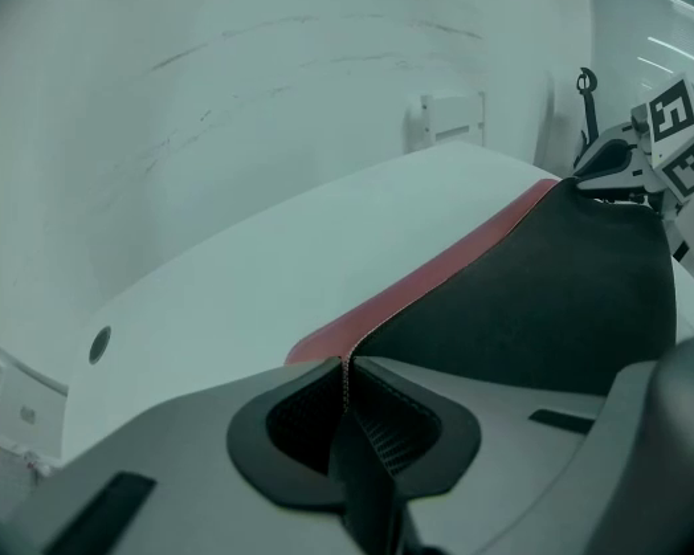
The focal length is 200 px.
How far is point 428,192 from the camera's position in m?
0.24

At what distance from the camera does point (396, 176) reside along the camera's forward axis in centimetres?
28.4

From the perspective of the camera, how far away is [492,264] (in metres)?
0.15

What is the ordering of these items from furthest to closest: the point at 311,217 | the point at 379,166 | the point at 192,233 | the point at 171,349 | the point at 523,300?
the point at 192,233 > the point at 379,166 > the point at 311,217 > the point at 171,349 > the point at 523,300

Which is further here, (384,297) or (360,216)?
(360,216)

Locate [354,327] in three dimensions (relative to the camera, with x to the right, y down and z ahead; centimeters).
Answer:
(0.5, 3.6, 14.1)

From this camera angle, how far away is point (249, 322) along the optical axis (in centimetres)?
16.8

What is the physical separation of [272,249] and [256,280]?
0.04 metres

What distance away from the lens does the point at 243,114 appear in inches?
11.24

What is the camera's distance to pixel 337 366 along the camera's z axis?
10.1 centimetres

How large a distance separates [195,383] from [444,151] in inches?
19.64

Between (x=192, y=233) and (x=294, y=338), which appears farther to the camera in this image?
(x=192, y=233)

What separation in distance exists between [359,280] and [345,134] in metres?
0.42

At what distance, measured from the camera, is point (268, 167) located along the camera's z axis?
0.38 m

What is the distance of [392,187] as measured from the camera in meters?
0.26

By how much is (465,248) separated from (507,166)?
0.836 feet

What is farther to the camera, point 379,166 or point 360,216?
point 379,166

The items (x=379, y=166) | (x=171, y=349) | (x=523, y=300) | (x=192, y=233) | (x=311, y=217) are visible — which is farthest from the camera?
(x=192, y=233)

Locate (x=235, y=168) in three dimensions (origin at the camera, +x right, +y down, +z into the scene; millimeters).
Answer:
(-230, -221, 343)

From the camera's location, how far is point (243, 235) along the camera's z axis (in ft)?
0.85

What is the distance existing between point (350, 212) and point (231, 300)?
0.17 m

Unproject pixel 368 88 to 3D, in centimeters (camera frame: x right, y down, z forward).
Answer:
(5.5, -45.3, 36.1)

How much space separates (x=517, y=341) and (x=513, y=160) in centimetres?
34.7
